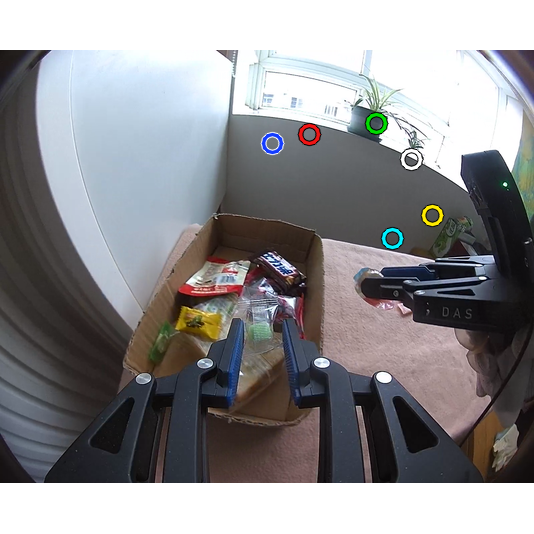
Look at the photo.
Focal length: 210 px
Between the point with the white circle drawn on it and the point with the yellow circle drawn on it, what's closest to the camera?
The point with the white circle drawn on it.

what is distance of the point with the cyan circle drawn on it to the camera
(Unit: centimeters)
About 83.9 centimetres.

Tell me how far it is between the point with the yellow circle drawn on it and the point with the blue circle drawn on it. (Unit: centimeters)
About 81.1 centimetres.

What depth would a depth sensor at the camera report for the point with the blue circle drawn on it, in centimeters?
About 59.8 centimetres.

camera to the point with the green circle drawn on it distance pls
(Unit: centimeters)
About 49.8 centimetres.

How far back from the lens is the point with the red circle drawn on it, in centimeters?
About 56.4 centimetres.

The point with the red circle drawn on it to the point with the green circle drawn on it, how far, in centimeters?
About 25.5 centimetres.

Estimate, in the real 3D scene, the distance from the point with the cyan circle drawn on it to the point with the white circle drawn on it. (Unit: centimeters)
About 39.9 centimetres.

